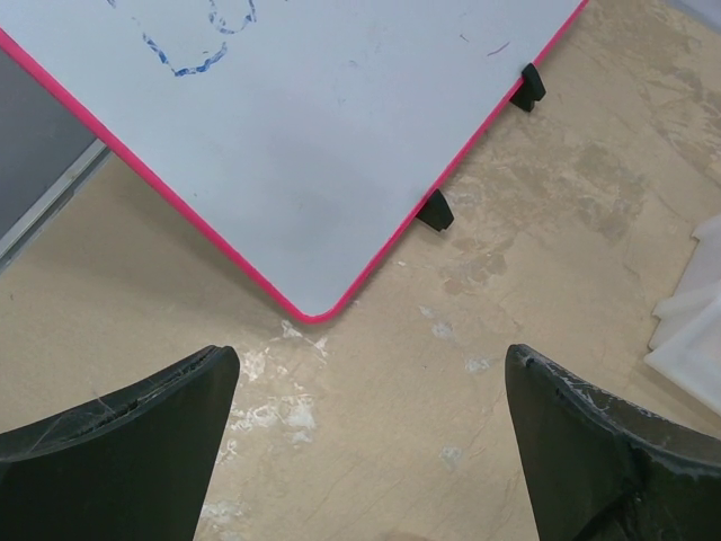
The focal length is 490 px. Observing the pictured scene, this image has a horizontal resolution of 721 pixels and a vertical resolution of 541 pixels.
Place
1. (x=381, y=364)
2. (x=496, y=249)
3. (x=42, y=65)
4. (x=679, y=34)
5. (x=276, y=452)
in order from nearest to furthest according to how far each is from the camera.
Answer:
(x=42, y=65) < (x=276, y=452) < (x=381, y=364) < (x=496, y=249) < (x=679, y=34)

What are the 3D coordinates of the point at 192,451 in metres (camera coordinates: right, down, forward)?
(-0.040, 0.043, 0.117)

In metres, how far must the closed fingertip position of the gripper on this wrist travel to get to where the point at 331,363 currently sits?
0.210

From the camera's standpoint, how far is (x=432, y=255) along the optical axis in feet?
1.262

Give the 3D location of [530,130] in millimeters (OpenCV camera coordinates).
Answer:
(154, -127, 430)

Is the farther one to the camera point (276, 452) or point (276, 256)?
point (276, 452)

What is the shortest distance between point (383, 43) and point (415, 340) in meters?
0.208

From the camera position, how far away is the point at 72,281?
0.355 metres

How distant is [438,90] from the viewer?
1.159 ft

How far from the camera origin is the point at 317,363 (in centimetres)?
35.2

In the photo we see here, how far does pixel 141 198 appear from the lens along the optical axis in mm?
378

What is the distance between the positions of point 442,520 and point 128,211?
319 mm

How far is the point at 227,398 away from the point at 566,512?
9.4cm

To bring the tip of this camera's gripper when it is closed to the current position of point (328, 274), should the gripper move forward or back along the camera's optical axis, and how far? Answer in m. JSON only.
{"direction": "forward", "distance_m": 0.186}

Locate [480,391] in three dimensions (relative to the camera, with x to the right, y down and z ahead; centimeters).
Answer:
(9.0, 9.1, 35.6)

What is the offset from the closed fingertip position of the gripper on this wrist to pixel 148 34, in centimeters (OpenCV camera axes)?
(-10.3, -13.9, 8.9)

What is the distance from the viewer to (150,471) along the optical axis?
0.098 metres

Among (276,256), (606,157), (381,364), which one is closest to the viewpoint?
(276,256)

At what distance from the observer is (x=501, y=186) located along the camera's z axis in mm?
409

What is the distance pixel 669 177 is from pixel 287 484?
1.378 ft

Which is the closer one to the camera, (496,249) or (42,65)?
(42,65)

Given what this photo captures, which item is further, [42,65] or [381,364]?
[381,364]

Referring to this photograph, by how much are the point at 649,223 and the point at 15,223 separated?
1.724 feet

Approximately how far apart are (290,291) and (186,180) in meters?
0.095

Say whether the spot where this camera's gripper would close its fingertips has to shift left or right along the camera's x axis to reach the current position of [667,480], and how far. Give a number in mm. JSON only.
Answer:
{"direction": "right", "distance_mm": 38}

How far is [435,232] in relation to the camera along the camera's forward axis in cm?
39.1

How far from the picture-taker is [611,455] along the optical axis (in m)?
0.076
